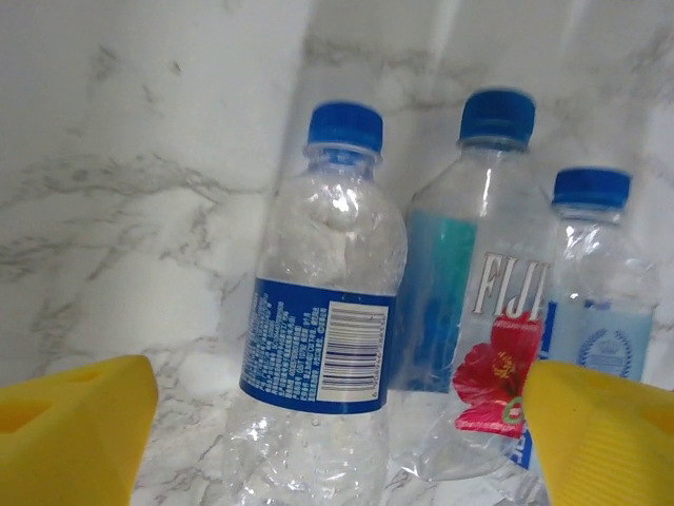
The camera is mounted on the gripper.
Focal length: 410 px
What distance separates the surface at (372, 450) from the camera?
15.0 centimeters
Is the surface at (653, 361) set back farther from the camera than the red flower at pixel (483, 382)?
Yes
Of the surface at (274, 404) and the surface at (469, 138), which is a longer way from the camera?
The surface at (469, 138)
